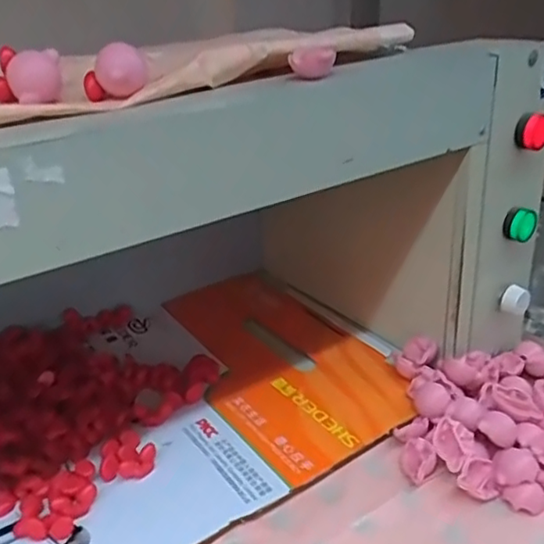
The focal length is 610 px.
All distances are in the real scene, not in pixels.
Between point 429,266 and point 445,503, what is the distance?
0.20 meters

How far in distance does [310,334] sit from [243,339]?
6.7cm

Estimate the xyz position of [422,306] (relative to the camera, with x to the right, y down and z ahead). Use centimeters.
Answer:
(14.0, 3.2, 56.5)

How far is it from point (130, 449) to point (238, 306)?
0.771 ft

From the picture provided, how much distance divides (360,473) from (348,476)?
0.01 meters

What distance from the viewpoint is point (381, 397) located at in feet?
1.65

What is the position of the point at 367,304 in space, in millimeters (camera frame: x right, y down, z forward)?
(94, 32, 599)

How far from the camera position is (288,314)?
2.093 feet

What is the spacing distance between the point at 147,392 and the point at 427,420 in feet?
0.78

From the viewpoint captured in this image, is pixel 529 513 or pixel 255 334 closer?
pixel 529 513

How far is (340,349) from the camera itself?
573 millimetres

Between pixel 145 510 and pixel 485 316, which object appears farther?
pixel 485 316

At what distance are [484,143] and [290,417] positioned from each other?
25.8 cm

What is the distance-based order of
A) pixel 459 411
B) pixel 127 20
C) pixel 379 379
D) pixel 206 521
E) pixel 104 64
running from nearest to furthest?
pixel 104 64 < pixel 206 521 < pixel 459 411 < pixel 379 379 < pixel 127 20

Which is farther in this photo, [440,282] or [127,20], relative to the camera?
[127,20]

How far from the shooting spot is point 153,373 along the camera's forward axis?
1.782ft

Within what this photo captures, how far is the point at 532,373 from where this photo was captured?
536 mm

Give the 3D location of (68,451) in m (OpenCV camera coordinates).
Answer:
(-0.155, 0.137, 0.464)

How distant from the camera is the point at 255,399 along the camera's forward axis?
0.52 meters

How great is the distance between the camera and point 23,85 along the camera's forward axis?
0.33 m

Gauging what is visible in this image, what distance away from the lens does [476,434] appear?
17.85 inches

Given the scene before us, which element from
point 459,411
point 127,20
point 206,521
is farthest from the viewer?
point 127,20

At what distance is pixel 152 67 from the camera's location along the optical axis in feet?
1.25
